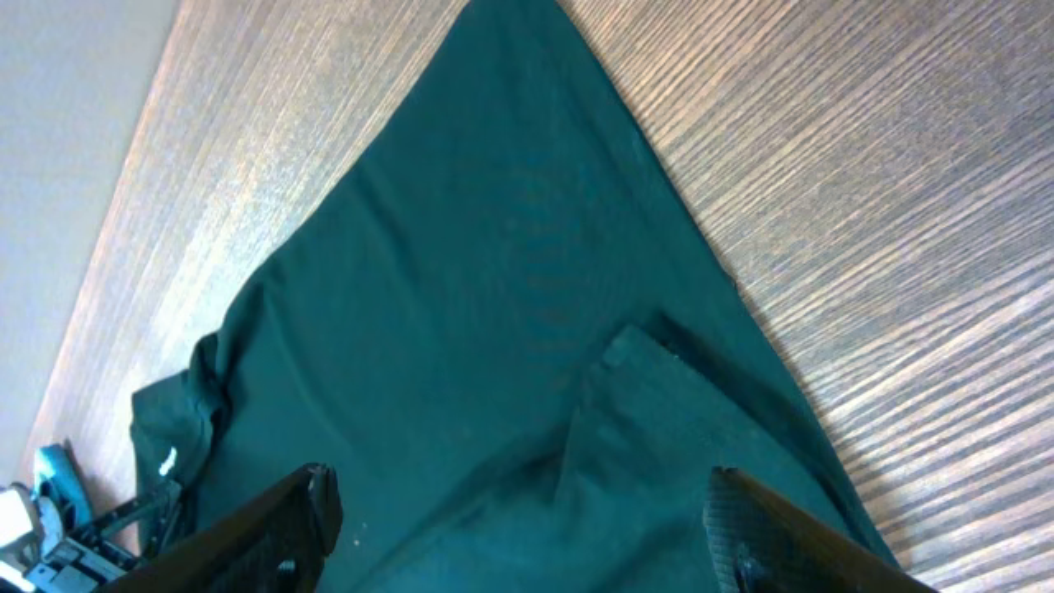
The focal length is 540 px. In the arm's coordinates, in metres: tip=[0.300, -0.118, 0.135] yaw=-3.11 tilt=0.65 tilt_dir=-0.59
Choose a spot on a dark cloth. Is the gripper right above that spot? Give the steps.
Dark cloth: at (488, 345)
Going straight down, the gripper lands at: (710, 359)
Error right in the picture ≈ -0.112 m
Error up in the picture ≈ -0.004 m
Picture right, in the arm's axes = (cos(yaw), sin(yaw)) = (cos(-3.11), sin(-3.11)) = (-1.000, -0.032)
Picture up, in the arm's axes = (-sin(yaw), cos(yaw)) = (0.032, -1.000)
Move = error right × picture right + error up × picture up = -0.112 × (-1.000, -0.032) + (-0.004) × (0.032, -1.000) = (0.112, 0.008) m
Target = tip + move = (0.300, -0.118) + (0.112, 0.008) = (0.412, -0.110) m
Length of the move = √(0.112² + 0.008²) = 0.112 m
Lined up (within 0.02 m)? 0.112 ≥ 0.02, so no
